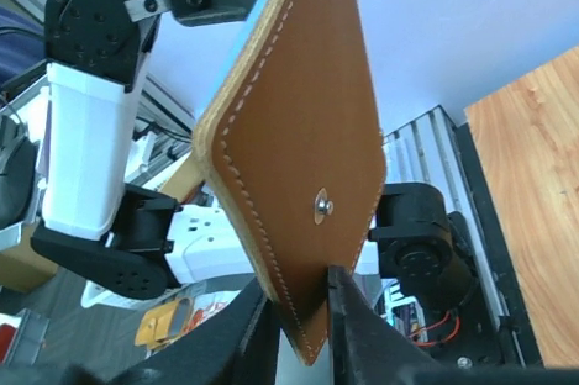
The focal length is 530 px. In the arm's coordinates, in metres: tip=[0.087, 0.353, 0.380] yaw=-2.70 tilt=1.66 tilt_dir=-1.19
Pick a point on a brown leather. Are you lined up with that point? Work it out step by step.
Brown leather: at (287, 136)
Spot straight below the gripper: below the picture
Gap right in the picture ≈ 0.026 m
Gap up in the picture ≈ -0.003 m
Picture right, in the arm's axes = (cos(yaw), sin(yaw)) = (cos(-2.70), sin(-2.70)) = (-0.904, -0.427)
Picture up, in the arm's axes = (-sin(yaw), cos(yaw)) = (0.427, -0.904)
Move = gap right × picture right + gap up × picture up = 0.026 × (-0.904, -0.427) + (-0.003) × (0.427, -0.904) = (-0.025, -0.008) m
Target = tip + move = (0.087, 0.353) + (-0.025, -0.008) = (0.062, 0.345) m
Distance to move = √((-0.025)² + (-0.008)²) = 0.026 m
Lined up (within 0.02 m)? 0.026 ≥ 0.02, so no
